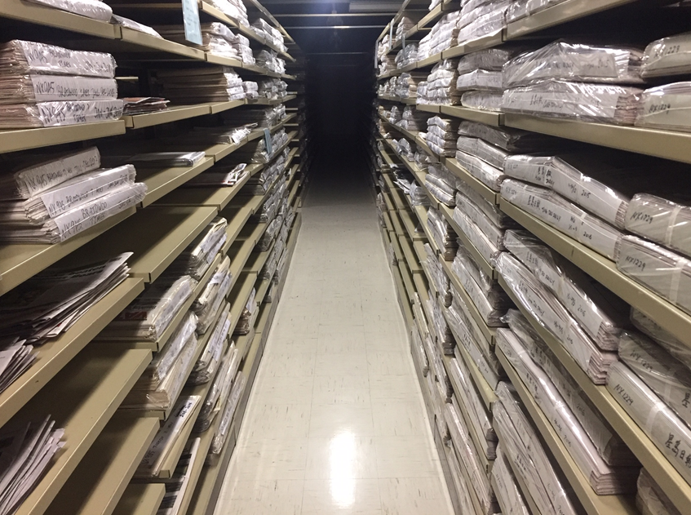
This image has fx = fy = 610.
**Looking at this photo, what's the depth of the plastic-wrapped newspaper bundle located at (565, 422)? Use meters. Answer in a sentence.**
The plastic-wrapped newspaper bundle located at (565, 422) appears at a camera distance of 1.183 m.

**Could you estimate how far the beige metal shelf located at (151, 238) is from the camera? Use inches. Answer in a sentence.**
The distance between the lens and the beige metal shelf located at (151, 238) is 65.4 in.

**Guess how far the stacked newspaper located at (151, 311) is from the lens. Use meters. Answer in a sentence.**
From where the picture was taken, the stacked newspaper located at (151, 311) is about 1.505 m away.

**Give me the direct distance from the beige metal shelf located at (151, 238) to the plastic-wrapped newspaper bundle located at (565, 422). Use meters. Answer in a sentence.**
Going straight from the beige metal shelf located at (151, 238) to the plastic-wrapped newspaper bundle located at (565, 422) covers 1.136 m.

